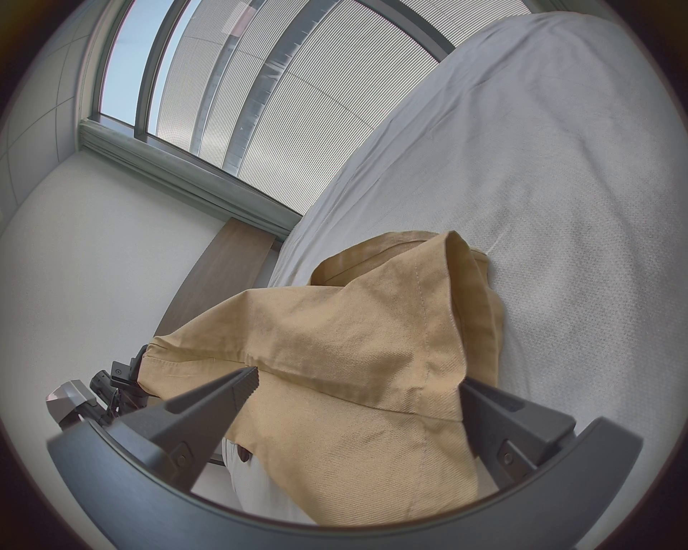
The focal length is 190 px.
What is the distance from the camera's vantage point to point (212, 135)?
2.980 ft

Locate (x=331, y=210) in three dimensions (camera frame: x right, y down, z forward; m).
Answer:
(-0.043, -0.227, 0.621)

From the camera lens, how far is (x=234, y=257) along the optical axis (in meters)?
1.126

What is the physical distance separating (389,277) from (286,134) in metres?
1.262

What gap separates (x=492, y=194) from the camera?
0.427ft

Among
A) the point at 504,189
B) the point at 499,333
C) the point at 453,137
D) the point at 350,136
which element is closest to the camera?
the point at 499,333

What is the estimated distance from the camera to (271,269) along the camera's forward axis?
1.272 m

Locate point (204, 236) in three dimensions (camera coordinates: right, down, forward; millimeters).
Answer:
(-1013, -284, 1133)

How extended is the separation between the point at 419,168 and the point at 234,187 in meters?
1.268

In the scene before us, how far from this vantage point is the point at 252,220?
124.7cm

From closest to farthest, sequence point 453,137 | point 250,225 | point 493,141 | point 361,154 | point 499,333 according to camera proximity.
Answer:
point 499,333 → point 493,141 → point 453,137 → point 361,154 → point 250,225

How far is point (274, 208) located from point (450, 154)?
48.82 inches

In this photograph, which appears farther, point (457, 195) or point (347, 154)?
point (347, 154)

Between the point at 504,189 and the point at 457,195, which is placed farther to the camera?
the point at 457,195

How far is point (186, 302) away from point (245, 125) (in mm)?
1126

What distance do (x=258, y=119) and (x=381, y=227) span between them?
1.210 meters

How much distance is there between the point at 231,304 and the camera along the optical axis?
213 mm

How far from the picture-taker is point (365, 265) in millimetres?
151

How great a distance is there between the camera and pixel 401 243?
0.425 feet

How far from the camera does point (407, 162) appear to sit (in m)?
0.301

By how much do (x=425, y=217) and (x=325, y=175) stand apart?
113.1cm

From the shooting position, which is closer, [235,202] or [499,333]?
[499,333]

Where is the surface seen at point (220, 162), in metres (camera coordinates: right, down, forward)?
(-0.895, -0.818, 1.063)
